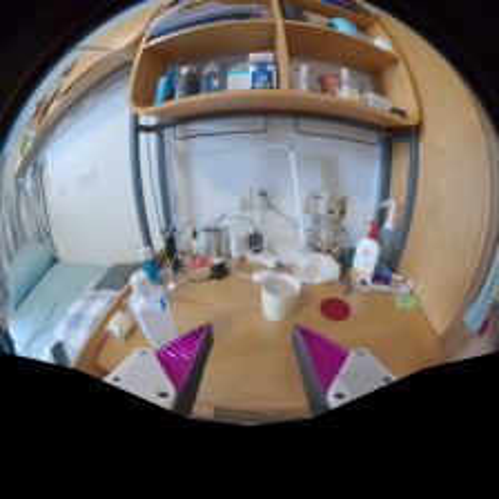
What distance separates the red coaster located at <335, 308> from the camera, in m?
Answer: 0.452
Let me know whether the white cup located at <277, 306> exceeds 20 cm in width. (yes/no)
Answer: no
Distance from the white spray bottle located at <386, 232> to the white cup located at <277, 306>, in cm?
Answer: 44.0
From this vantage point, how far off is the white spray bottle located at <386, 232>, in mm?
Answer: 521
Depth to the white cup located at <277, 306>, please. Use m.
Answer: 0.405
